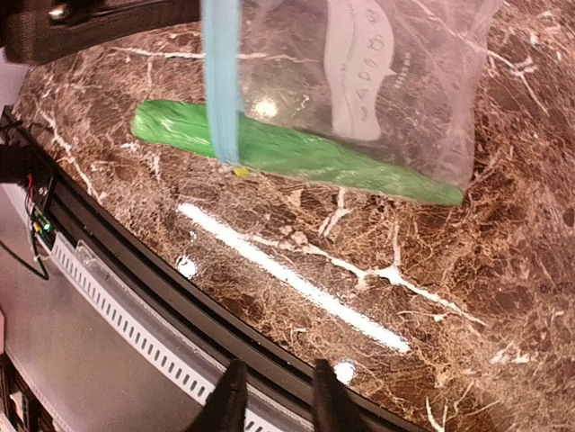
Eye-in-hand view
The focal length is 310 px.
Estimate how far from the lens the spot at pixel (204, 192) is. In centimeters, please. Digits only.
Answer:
28.7
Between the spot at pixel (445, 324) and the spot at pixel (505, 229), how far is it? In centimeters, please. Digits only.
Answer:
9.5
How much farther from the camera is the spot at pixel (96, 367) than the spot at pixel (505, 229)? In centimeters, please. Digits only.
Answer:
14.0
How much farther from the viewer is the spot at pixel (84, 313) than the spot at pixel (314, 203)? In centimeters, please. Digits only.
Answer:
9.2
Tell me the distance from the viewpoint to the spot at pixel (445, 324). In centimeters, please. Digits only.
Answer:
22.6
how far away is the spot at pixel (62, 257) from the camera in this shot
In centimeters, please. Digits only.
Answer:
35.9
